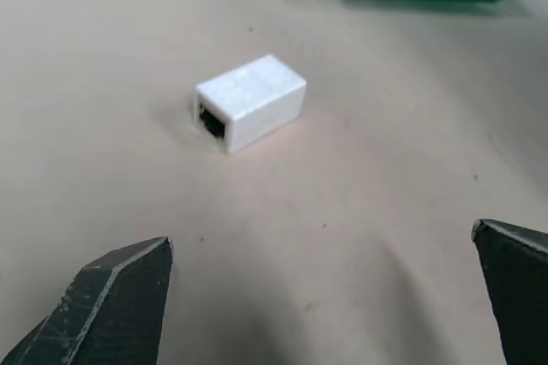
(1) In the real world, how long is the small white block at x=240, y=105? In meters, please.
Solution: 0.037 m.
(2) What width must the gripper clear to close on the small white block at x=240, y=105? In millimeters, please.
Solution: 24 mm.
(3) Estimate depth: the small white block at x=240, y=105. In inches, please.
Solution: 5.8 in.
